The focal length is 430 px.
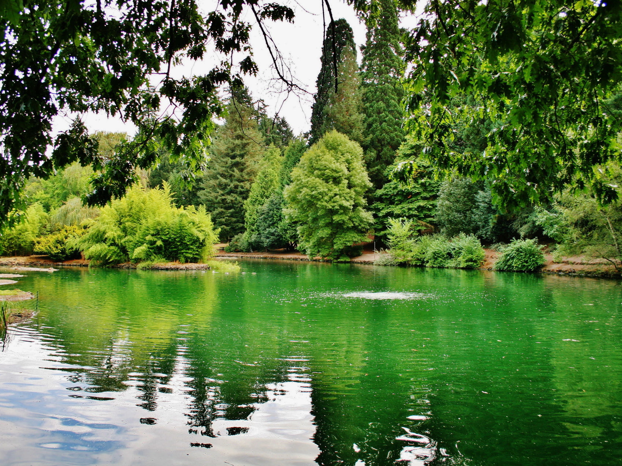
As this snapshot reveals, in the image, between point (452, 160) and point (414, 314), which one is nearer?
point (452, 160)

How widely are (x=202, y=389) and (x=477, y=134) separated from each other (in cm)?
2820

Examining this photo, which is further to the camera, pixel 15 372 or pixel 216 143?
pixel 216 143

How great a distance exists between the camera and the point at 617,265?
770 inches

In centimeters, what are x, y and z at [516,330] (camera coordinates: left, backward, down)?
(-415, -888, 196)

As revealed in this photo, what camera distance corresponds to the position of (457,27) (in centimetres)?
402

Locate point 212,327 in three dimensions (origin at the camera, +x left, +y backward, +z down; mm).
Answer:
(2034, -8874, 1953)

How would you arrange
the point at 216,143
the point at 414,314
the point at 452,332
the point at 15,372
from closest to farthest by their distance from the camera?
the point at 15,372 < the point at 452,332 < the point at 414,314 < the point at 216,143

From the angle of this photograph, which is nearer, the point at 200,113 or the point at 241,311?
the point at 200,113

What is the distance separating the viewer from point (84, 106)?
4587 mm

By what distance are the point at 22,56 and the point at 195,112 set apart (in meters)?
1.55

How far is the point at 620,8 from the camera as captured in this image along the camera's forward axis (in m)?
2.39

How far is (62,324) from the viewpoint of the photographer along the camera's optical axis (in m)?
8.75

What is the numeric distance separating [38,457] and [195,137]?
11.9ft

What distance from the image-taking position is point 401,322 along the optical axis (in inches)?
381

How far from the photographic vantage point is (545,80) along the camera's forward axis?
3243mm

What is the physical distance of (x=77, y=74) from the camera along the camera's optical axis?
4158 mm

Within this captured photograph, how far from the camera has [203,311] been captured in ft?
36.1

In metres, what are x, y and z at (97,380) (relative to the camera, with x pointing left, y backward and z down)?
(2.60, -5.21, 1.80)

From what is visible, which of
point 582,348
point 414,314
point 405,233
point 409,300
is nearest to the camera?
point 582,348

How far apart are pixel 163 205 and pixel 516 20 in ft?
88.4

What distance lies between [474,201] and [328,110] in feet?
45.1

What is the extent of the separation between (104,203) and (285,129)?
2426 inches
